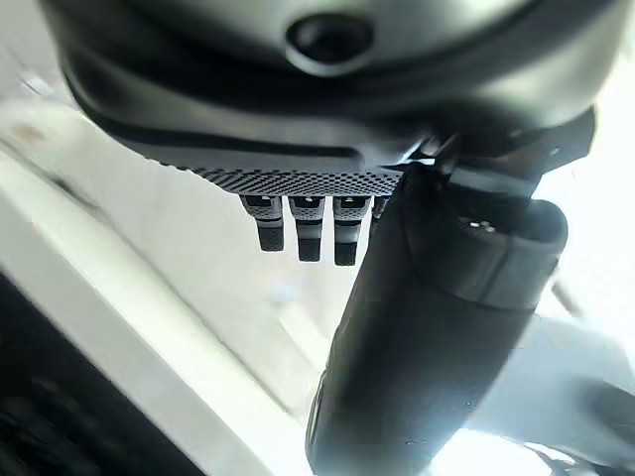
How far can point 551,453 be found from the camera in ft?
0.634

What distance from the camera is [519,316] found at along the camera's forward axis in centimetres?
6.2

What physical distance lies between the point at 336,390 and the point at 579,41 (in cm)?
8.9

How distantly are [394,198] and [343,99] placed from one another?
2.6 centimetres

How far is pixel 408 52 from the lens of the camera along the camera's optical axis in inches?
1.80

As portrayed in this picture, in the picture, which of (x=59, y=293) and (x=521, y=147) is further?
(x=59, y=293)

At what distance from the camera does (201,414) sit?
263 millimetres

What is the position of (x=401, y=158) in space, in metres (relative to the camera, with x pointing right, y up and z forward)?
(0.014, 0.019, 0.061)

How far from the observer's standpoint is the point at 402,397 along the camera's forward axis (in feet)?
0.245

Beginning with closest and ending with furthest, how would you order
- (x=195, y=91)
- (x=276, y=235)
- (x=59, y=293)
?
(x=195, y=91) < (x=276, y=235) < (x=59, y=293)

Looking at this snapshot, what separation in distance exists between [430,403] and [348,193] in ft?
0.220

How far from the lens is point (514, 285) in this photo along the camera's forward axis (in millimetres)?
59

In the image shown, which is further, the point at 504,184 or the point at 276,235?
the point at 276,235

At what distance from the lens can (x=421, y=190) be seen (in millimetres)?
62

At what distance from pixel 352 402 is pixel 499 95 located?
3.04 inches

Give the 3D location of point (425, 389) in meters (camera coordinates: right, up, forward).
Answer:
(0.022, -0.033, 0.072)

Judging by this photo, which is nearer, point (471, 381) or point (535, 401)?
point (471, 381)

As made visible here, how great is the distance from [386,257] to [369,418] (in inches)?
1.73

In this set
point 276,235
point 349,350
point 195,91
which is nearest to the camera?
point 195,91

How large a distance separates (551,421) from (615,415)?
0.122 feet

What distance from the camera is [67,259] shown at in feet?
0.810

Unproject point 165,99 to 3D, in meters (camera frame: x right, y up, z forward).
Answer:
(-0.029, 0.026, 0.052)

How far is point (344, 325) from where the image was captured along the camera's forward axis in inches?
3.35
